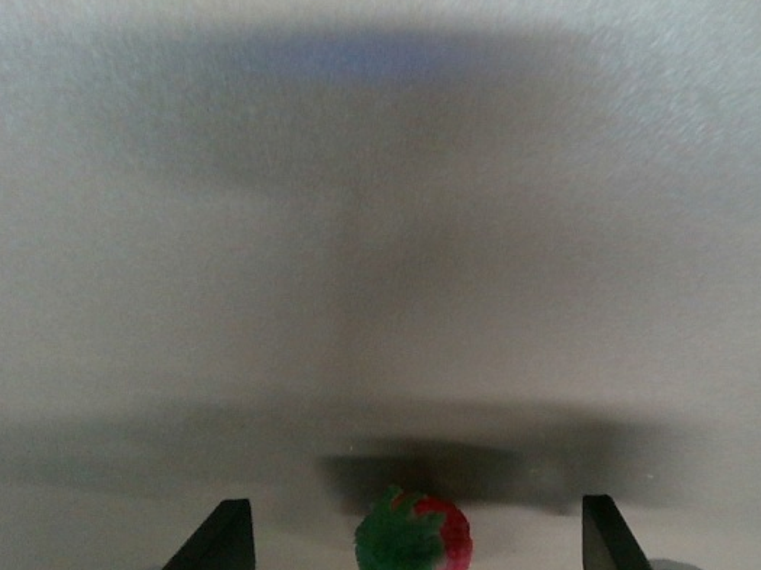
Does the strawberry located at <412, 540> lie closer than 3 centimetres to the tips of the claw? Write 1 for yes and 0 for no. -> 1
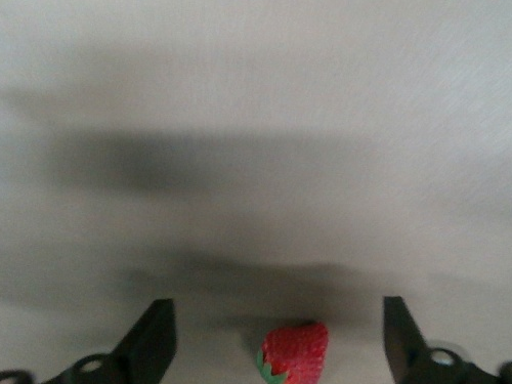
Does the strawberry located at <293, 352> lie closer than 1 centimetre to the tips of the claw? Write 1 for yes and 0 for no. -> 0
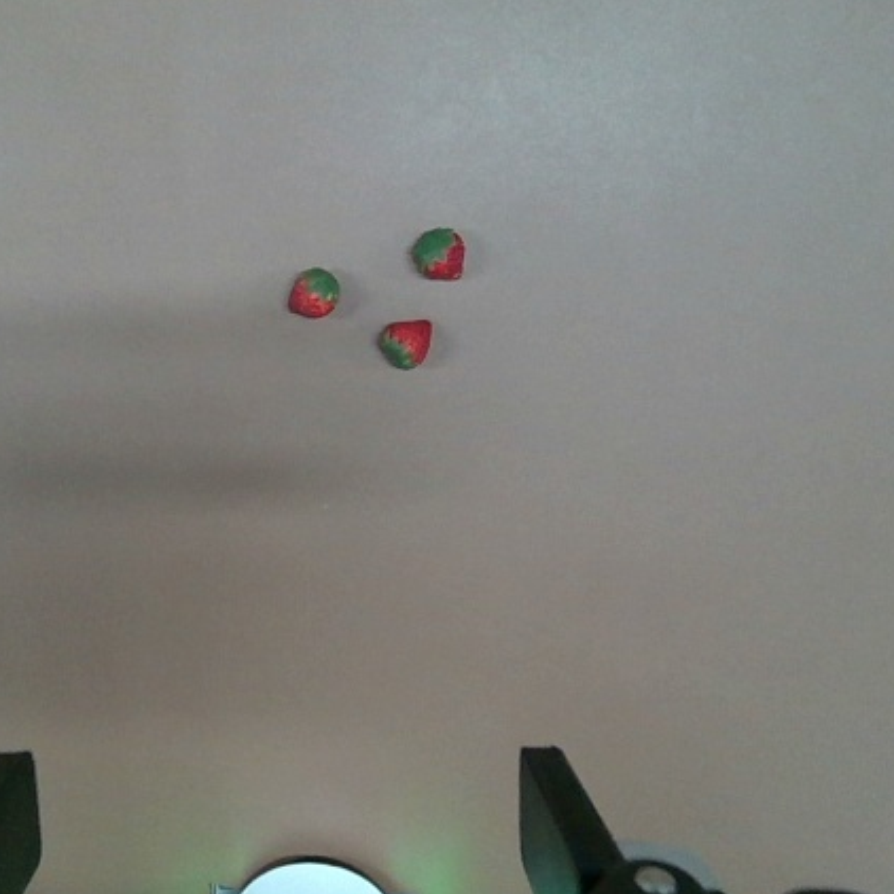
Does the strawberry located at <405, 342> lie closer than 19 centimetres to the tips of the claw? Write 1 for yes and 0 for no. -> 0
